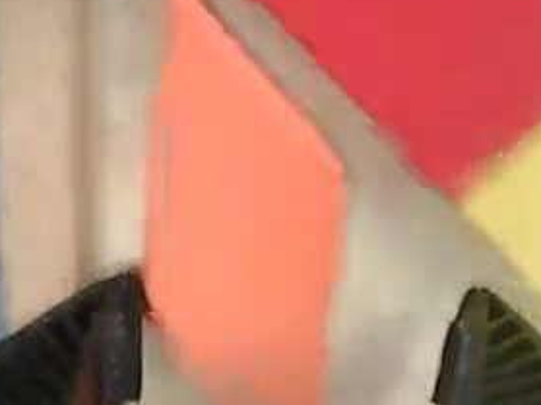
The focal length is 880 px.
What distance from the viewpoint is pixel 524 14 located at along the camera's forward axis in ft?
0.38

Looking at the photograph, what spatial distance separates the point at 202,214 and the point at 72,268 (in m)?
0.02

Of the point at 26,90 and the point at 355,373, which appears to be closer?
the point at 26,90

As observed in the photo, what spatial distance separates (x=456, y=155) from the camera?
12.3cm

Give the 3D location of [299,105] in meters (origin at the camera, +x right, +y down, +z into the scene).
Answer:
(0.004, -0.013, 0.120)

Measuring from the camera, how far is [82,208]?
117 millimetres

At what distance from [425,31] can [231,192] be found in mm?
33

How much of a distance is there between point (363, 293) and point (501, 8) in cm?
4.6

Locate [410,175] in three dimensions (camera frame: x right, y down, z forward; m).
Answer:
(0.020, -0.004, 0.127)

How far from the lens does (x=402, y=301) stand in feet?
0.45

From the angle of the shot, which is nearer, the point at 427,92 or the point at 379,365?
the point at 427,92

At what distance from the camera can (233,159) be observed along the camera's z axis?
4.69 inches

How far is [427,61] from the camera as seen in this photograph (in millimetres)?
116

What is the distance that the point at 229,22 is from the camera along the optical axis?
113 mm

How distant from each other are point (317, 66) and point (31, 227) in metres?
0.04

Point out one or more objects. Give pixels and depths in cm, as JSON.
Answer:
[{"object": "tray", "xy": [33, 80], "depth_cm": 10.6}]

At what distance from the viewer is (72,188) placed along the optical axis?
0.375 ft
